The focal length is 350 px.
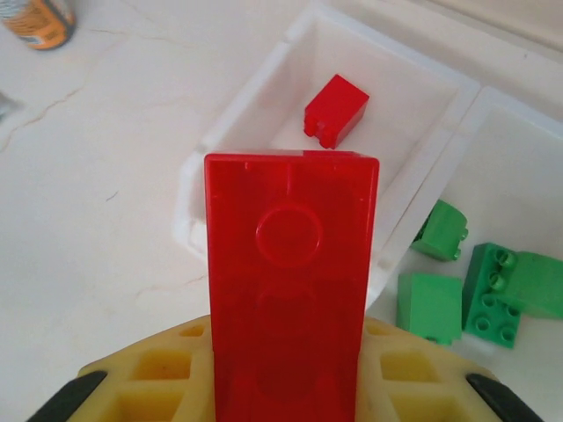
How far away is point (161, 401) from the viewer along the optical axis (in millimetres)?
57

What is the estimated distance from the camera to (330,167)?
60 millimetres

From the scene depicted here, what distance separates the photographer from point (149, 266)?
0.877ft

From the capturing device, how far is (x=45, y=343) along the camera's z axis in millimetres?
258

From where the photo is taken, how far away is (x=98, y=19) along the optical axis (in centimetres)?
32.5

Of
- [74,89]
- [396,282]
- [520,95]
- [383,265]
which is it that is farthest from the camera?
[74,89]

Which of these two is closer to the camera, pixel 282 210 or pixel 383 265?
pixel 282 210

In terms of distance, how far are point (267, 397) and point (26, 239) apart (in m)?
0.292

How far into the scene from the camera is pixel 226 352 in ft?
0.233

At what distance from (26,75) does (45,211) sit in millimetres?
136

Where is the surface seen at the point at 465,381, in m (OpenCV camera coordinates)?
(0.033, 0.030, 0.061)

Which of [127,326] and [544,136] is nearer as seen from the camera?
[544,136]

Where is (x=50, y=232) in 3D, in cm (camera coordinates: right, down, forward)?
(-18.6, 1.7, 27.8)

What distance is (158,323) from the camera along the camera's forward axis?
0.842 feet

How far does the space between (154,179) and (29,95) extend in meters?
0.149

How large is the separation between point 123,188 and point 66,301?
0.319 feet

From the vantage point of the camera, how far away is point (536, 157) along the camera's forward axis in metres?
0.216

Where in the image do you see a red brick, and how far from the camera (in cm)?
[290,290], 6.5 cm
